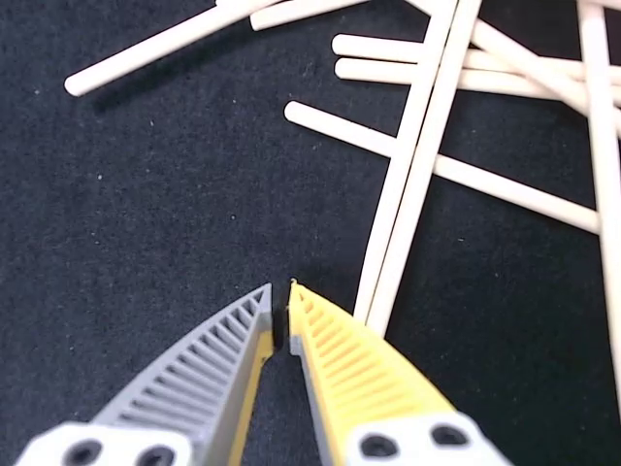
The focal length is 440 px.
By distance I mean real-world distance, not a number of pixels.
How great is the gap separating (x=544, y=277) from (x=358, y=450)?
0.280ft

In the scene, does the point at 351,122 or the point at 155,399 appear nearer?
the point at 155,399

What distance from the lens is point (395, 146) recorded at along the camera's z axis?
128 mm

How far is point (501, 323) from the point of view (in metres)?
0.13

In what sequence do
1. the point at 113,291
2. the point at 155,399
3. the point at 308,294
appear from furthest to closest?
the point at 113,291, the point at 308,294, the point at 155,399

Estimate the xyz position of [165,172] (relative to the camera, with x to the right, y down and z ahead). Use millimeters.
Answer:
(-43, -18, 142)

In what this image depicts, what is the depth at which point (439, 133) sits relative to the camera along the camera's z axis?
12.7 cm

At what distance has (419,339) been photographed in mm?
129

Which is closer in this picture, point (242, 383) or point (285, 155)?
point (242, 383)

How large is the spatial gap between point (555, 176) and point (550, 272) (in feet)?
0.09

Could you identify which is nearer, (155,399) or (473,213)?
(155,399)

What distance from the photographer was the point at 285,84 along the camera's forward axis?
0.14 meters

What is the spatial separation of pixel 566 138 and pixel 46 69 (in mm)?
166

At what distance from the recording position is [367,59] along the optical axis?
13.6 cm

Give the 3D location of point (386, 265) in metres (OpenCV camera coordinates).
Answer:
(0.025, 0.011, 0.126)

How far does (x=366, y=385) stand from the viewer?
90 millimetres

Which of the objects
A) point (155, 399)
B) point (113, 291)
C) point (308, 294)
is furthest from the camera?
point (113, 291)

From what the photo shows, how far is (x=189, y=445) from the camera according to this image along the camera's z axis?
0.229ft

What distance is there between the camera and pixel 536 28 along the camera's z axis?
131 millimetres

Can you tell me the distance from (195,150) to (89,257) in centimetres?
4.9

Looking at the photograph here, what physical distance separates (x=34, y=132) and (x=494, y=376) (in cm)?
16.4

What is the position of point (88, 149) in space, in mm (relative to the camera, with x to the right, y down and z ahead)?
(-70, -26, 146)

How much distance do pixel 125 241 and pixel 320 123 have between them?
0.238ft
